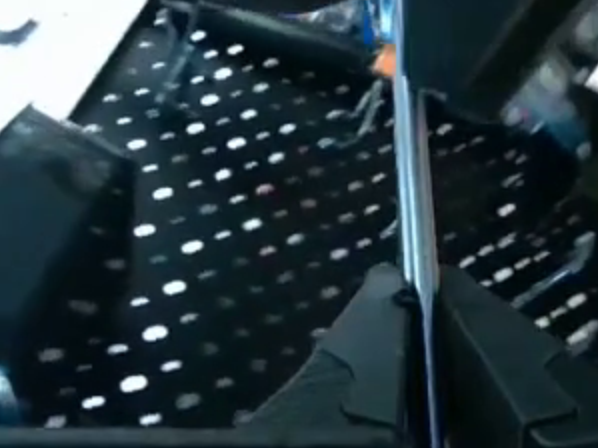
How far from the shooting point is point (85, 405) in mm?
292

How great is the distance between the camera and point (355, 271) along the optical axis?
1.196ft

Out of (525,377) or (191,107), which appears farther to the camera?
(191,107)

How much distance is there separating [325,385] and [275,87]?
0.378m

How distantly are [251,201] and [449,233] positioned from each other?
0.123 m

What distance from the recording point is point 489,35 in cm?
9.8

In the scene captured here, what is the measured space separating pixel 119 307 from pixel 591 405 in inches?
11.21

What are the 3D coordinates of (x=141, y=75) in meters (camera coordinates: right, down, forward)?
(-0.098, -0.093, 0.412)

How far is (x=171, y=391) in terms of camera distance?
0.999 feet

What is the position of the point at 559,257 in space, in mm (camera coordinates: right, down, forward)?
(168, 22, 405)

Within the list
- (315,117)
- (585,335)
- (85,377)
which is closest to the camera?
(85,377)

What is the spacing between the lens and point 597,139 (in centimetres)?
33.8

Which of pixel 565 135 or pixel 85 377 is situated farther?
pixel 565 135

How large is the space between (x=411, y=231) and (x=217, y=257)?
0.253 metres

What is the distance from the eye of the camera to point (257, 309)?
33.8 centimetres

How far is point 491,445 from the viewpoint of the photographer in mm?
69

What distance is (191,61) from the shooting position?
426mm
